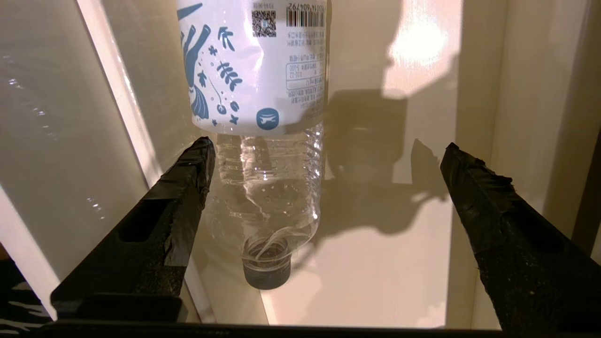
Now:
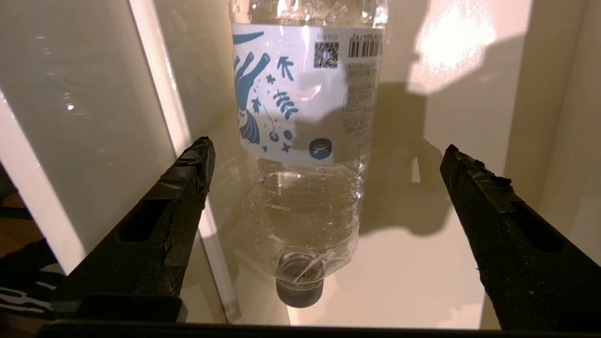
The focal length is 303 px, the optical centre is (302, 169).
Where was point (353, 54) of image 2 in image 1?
[292, 23]
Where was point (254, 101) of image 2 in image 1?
[200, 75]
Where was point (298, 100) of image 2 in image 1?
[241, 70]
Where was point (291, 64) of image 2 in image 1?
[231, 34]
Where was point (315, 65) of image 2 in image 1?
[254, 34]
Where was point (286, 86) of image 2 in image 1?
[228, 57]
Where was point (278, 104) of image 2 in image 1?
[222, 75]
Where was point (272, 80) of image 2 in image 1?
[214, 51]
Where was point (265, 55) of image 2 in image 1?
[205, 27]
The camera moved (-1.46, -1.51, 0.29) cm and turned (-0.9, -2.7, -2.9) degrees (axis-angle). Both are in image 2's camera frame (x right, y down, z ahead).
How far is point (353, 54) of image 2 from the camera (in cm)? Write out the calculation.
Same point in image 1: (292, 23)
Lens distortion: small
With the camera's turn undone = (292, 23) rotated by (0.9, 2.7, 2.9) degrees = (314, 17)
Disparity in x = 314 - 353 = -39 px
Pixels from centre = 314 - 302 = 12 px
Depth = (focal length * move right - pixels from centre * move ahead) / disparity = (303 * (-1.46) - 12 * 0.29) / (-39) = (-442.38 - 3.48) / (-39) = -445.86 / (-39) = 11.4 cm
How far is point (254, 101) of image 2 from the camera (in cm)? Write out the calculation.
Same point in image 1: (200, 75)
Lens distortion: small
With the camera's turn undone = (200, 75) rotated by (0.9, 2.7, 2.9) degrees = (220, 66)
Disparity in y = 66 - 101 = -35 px
Pixels from centre = 66 - 169 = -103 px
Depth = (focal length * move down - pixels from centre * move ahead) / disparity = (303 * (-1.51) - (-103) * 0.29) / (-35) = (-457.53 - (-29.87)) / (-35) = -427.66 / (-35) = 12.2 cm
